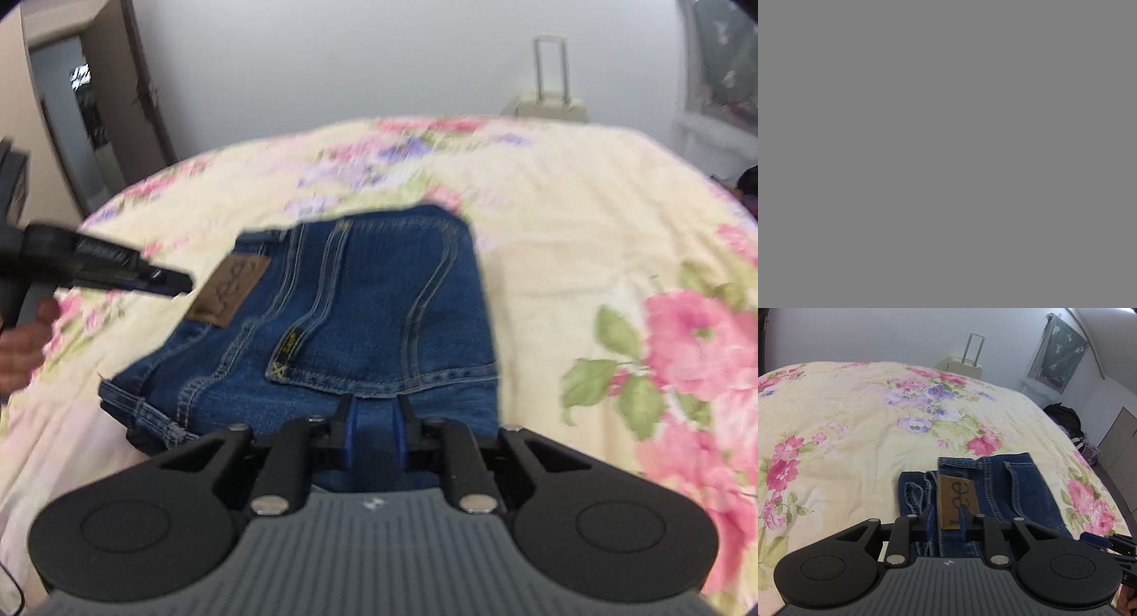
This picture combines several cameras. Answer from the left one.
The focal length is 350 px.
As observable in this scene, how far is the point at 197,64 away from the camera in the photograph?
5.750 ft

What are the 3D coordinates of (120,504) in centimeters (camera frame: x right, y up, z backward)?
(-4.8, -3.5, -4.6)

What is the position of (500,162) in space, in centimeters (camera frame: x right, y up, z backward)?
(18.5, 23.0, -46.3)

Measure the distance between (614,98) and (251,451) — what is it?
6.965 feet

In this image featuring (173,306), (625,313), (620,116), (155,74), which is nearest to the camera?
(625,313)

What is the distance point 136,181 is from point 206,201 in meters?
2.62

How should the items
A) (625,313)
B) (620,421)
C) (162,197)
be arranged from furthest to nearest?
1. (162,197)
2. (625,313)
3. (620,421)

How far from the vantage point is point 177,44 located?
166.1 cm

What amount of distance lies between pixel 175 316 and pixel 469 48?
185.9 cm

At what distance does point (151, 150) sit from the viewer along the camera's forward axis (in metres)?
2.05

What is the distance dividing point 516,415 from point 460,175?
0.36 m

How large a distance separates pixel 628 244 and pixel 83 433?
1.759 ft

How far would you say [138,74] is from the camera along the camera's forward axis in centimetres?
162.0

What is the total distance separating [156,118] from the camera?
1856 mm

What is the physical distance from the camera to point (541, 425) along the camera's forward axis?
16.9cm

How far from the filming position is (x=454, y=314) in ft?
0.69

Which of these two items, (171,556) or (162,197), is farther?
(162,197)

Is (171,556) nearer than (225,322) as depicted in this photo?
Yes

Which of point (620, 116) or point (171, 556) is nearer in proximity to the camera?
point (171, 556)

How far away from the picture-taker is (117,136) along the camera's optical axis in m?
2.08

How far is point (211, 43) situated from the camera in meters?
1.63

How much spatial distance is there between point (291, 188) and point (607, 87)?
182.4cm

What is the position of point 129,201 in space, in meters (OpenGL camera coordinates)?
(-0.702, 0.329, -0.781)
